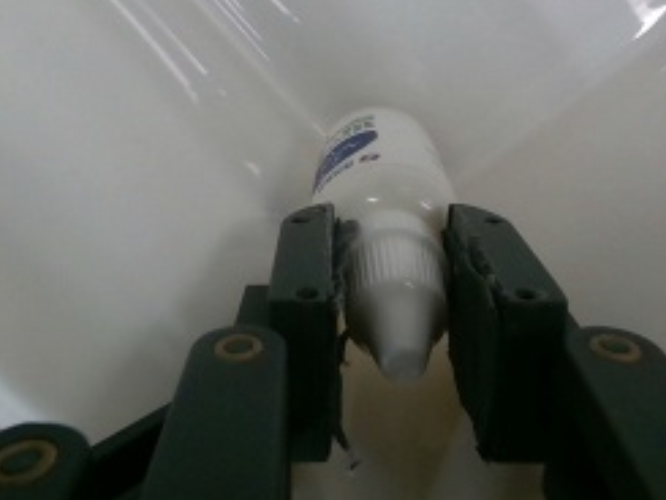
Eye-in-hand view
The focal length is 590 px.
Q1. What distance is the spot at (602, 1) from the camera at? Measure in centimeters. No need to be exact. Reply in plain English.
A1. From the lens, the spot at (602, 1) is about 15 cm away.

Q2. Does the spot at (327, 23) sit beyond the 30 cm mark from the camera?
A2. No.

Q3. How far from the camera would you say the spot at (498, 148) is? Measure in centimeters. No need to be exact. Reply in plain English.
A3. The depth of the spot at (498, 148) is 17 cm.

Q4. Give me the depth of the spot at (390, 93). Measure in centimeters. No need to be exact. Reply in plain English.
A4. The z-distance from the camera to the spot at (390, 93) is 17 cm.

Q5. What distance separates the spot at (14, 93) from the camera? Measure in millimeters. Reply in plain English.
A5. The camera is separated from the spot at (14, 93) by 181 mm.

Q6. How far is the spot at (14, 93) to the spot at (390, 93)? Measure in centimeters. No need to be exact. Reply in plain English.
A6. The vector from the spot at (14, 93) to the spot at (390, 93) has a length of 12 cm.

